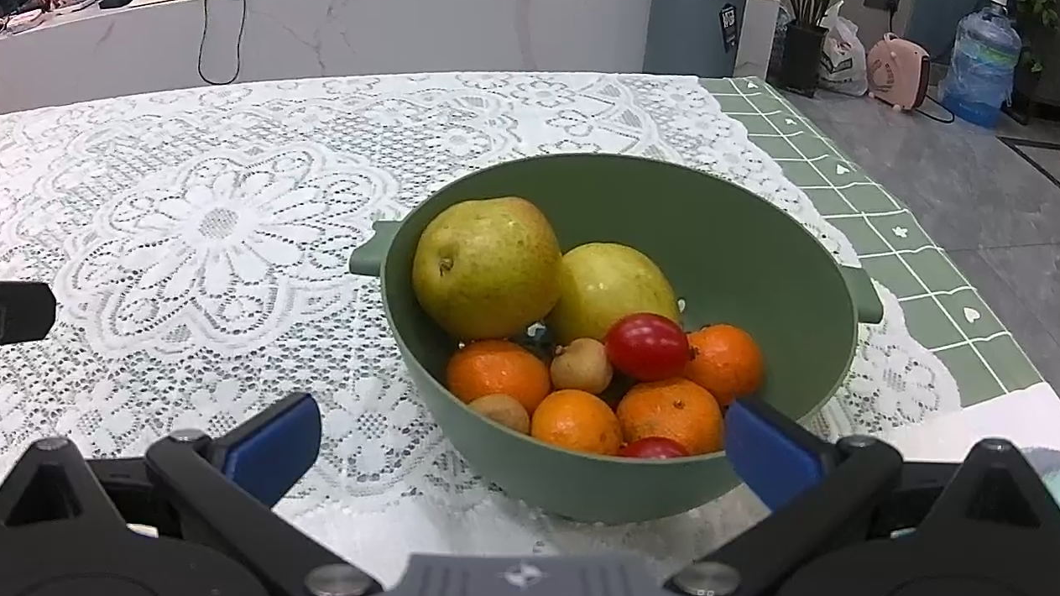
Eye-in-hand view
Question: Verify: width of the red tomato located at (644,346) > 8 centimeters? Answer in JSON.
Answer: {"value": false}

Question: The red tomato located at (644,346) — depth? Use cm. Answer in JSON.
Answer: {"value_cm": 25.3}

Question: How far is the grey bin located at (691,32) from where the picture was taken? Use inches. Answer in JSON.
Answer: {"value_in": 57.6}

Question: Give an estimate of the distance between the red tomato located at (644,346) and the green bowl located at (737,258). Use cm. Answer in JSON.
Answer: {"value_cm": 9.2}

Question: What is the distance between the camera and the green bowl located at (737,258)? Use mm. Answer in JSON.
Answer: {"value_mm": 313}

